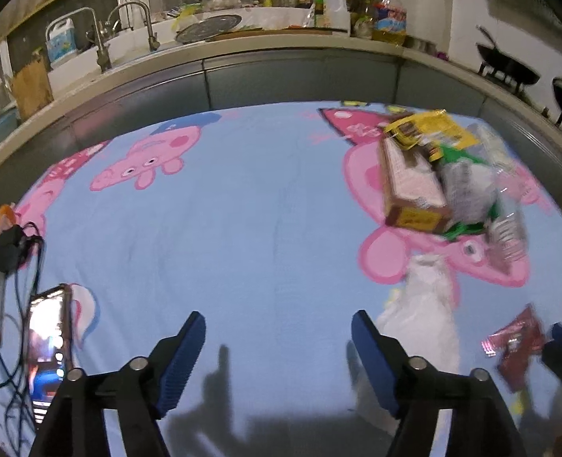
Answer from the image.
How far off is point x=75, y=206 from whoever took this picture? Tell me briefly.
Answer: The range from the camera to point x=75, y=206 is 9.5 inches.
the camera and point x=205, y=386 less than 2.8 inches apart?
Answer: No
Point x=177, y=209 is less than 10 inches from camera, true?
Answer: Yes
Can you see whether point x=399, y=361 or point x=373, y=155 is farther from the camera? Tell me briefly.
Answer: Looking at point x=399, y=361 and point x=373, y=155, the one further back is point x=373, y=155.
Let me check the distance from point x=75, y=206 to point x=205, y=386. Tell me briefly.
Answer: Going straight from point x=75, y=206 to point x=205, y=386 covers 11.5 inches.
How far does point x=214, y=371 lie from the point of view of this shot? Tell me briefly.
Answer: The estimated depth of point x=214, y=371 from the camera is 5.0 inches.
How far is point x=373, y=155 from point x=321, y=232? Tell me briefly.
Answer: The segment joining point x=373, y=155 and point x=321, y=232 has a length of 5.6 inches.
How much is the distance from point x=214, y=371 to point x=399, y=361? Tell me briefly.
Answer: Measured point to point, point x=214, y=371 and point x=399, y=361 are 4.4 inches apart.
